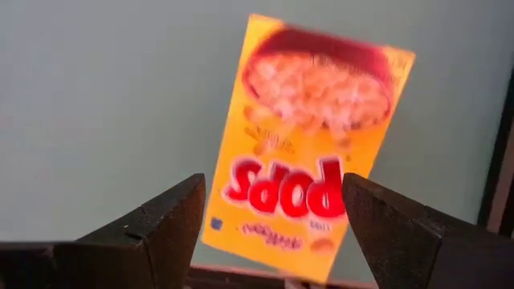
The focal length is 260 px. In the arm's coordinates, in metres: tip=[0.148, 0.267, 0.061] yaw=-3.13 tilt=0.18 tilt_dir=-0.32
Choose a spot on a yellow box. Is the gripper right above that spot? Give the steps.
Yellow box: at (309, 144)
Spot straight below the gripper: (284, 169)
Offset right in the picture: about 0.011 m
Offset up in the picture: about 0.013 m
Picture right, in the arm's axes = (cos(yaw), sin(yaw)) = (cos(-3.13), sin(-3.13)) = (-1.000, -0.012)
Picture up, in the arm's axes = (-sin(yaw), cos(yaw)) = (0.012, -1.000)
Move = offset right * picture right + offset up * picture up = 0.011 * (-1.000, -0.012) + 0.013 * (0.012, -1.000) = (-0.011, -0.013) m
Goal = tip + move = (0.148, 0.267) + (-0.011, -0.013) = (0.137, 0.254) m
Length of the move = sqrt((-0.011)^2 + (-0.013)^2) = 0.017 m
Lined up (within 0.02 m)? 0.017 < 0.02, so yes
